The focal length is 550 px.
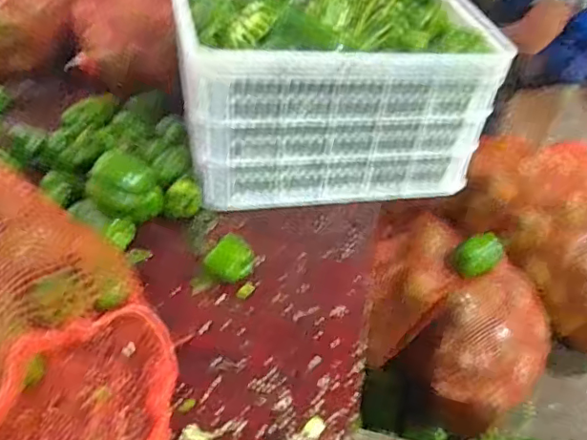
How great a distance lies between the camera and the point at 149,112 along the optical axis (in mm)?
1050

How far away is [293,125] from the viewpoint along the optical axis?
86.8 cm

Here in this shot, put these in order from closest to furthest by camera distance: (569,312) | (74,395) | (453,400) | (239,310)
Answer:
1. (74,395)
2. (239,310)
3. (453,400)
4. (569,312)

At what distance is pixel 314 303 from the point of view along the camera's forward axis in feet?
2.612

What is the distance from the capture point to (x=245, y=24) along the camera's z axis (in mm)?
857

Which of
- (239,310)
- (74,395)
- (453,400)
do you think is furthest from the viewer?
(453,400)

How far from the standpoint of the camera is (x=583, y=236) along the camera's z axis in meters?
1.021

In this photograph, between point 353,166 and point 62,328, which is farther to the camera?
point 353,166

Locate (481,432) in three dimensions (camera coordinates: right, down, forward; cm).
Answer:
(32.2, 36.4, 88.7)

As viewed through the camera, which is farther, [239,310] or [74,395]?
[239,310]

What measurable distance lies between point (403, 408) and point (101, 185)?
0.609 meters

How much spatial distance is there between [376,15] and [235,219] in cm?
40.7

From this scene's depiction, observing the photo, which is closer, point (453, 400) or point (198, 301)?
point (198, 301)

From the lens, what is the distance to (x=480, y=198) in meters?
1.122

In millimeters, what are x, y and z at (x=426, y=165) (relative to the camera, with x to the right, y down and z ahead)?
(241, -96, 975)

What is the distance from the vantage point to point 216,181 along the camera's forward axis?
908 mm

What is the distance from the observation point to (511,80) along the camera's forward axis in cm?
139.2

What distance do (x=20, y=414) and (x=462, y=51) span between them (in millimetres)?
799

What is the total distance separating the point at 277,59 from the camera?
79.7 cm

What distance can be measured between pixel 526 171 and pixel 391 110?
1.203 ft

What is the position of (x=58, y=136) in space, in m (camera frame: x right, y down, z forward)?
(-0.373, -0.130, 0.921)

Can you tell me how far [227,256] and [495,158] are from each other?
63.6 centimetres

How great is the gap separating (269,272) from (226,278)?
0.239 ft
